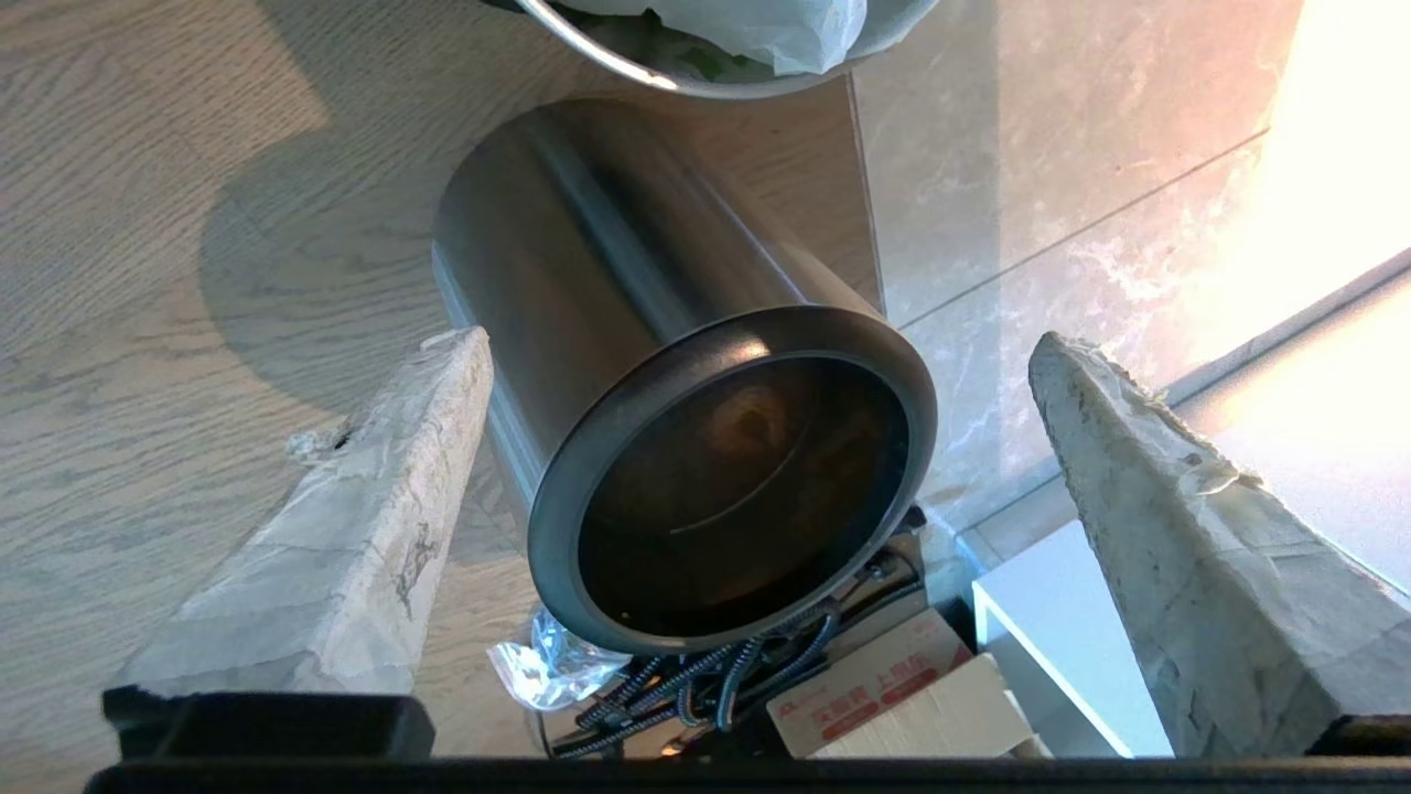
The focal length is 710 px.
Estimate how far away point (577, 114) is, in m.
0.471
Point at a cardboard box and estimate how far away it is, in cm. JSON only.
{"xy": [918, 652], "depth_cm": 110.5}
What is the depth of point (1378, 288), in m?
1.130
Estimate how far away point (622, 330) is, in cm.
29.9
